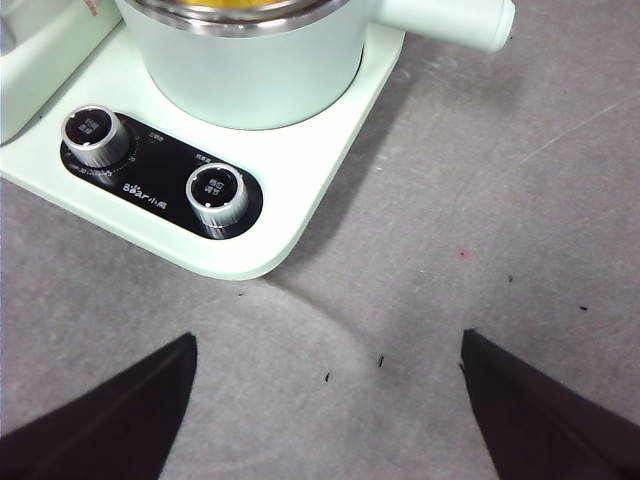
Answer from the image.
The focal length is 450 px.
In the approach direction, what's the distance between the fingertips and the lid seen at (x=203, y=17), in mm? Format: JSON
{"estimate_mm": 136}
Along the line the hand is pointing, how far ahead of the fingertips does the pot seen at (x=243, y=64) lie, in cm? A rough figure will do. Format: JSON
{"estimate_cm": 16}
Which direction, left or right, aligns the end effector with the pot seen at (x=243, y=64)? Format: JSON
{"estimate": "left"}
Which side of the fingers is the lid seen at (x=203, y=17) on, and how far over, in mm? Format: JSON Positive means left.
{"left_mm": 60}
